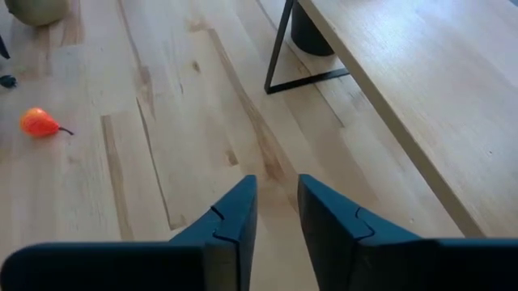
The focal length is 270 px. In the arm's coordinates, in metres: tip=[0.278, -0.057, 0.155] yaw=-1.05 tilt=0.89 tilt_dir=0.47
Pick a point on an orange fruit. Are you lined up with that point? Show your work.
Orange fruit: at (39, 124)
Spot straight below the gripper: (258, 250)
Offset right in the image ~ -0.229 m
Offset up in the image ~ 0.114 m
Image right, in the arm's axes = (cos(yaw), sin(yaw)) = (cos(-1.05), sin(-1.05)) = (0.498, -0.867)
Image up, in the arm's axes = (-sin(yaw), cos(yaw)) = (0.867, 0.498)
Move = offset right * image right + offset up * image up = -0.229 * (0.498, -0.867) + 0.114 * (0.867, 0.498) = (-0.015, 0.255) m
Target = tip + move = (0.278, -0.057) + (-0.015, 0.255) = (0.263, 0.198) m
Distance to move = sqrt((-0.015)**2 + 0.255**2) = 0.255 m
Lined up (within 0.02 m)? 0.255 >= 0.02, so no
